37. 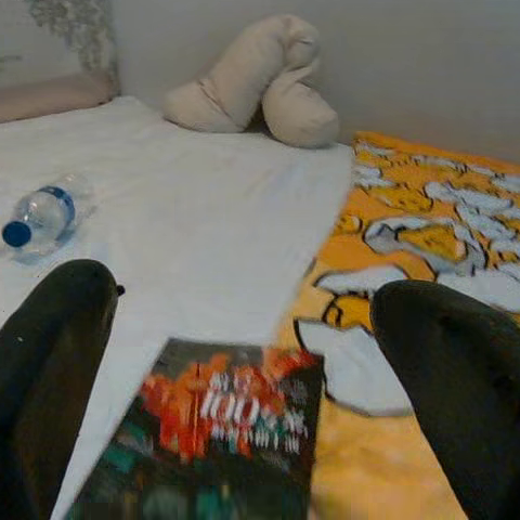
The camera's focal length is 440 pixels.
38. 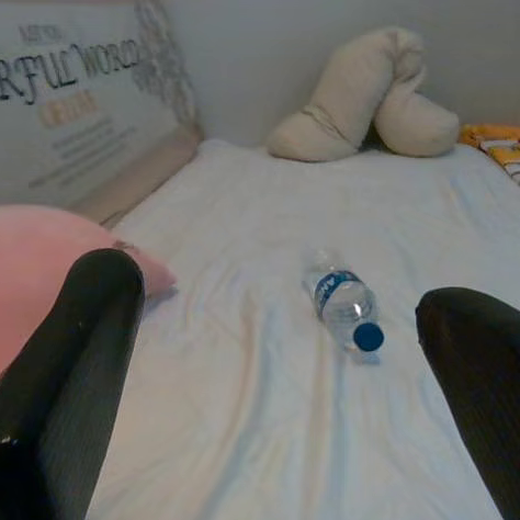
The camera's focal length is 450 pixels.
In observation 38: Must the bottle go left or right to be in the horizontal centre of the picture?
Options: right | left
left
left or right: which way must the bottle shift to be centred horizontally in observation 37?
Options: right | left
right
